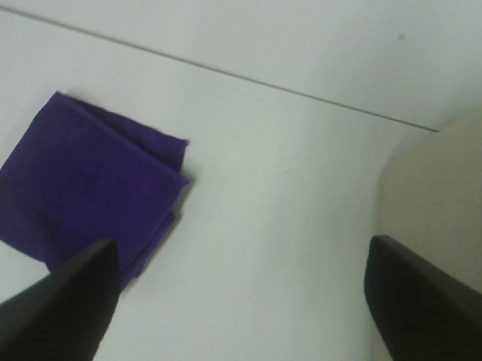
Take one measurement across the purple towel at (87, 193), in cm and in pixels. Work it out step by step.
Actual size ≈ 16.9 cm
Edge pixels: (5, 162), (172, 226)
Size in pixels = sqrt((172 - 5)^2 + (226 - 162)^2) = 179 px
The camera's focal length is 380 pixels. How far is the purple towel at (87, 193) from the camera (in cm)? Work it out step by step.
Depth = focal length * actual size / size in pixels = 380 * 16.9 / 179 = 35.9 cm
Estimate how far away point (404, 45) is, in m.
0.429
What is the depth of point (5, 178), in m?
0.353
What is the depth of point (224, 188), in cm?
38.5
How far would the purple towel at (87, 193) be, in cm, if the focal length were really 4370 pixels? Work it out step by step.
Depth = focal length * actual size / size in pixels = 4370 * 16.9 / 179 = 412.6 cm
